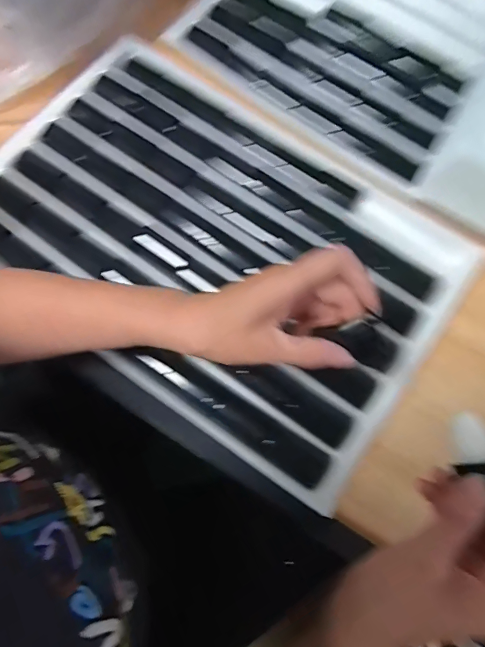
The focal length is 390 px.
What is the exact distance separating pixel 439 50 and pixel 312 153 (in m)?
0.221

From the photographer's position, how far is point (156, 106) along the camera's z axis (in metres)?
0.478

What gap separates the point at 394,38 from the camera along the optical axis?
1.725 feet

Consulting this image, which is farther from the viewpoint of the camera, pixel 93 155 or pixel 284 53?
pixel 284 53

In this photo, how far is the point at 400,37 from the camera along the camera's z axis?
0.528 metres

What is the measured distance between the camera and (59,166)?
17.66 inches

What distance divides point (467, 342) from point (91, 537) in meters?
0.419

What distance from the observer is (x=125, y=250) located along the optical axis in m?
0.426

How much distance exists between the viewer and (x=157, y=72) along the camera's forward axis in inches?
19.57

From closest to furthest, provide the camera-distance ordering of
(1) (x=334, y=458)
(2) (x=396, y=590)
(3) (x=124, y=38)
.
(2) (x=396, y=590) → (1) (x=334, y=458) → (3) (x=124, y=38)

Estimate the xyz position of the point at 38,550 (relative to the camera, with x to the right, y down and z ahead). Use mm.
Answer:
(-124, 138, 229)

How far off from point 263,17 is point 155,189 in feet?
0.918

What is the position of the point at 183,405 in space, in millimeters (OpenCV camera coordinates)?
(-58, 82, 385)

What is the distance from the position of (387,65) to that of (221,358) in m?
0.465

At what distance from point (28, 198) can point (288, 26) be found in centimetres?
39.2

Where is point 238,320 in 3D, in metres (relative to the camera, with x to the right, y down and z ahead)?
(-0.003, -0.002, 0.267)

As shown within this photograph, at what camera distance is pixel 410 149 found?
46.4cm

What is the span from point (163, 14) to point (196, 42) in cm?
6.7

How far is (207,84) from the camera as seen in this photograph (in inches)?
19.50

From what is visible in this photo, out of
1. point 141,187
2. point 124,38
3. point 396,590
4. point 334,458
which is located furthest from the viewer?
point 124,38

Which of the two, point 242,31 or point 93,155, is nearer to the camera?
point 93,155

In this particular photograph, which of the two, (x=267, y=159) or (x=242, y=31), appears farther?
(x=242, y=31)

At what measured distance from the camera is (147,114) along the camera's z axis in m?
0.472
